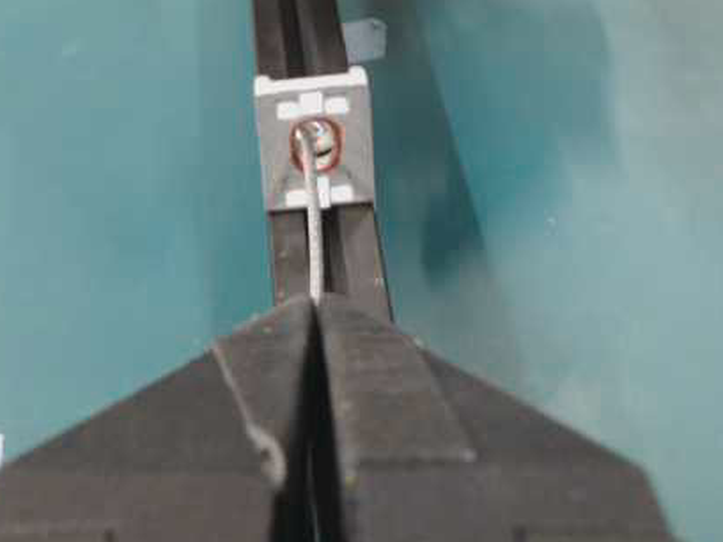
Q1. The spot at x=560, y=185 closer than the small white square bracket? (yes/no)
Don't guess: give 'N/A' if it isn't shown.
A1. no

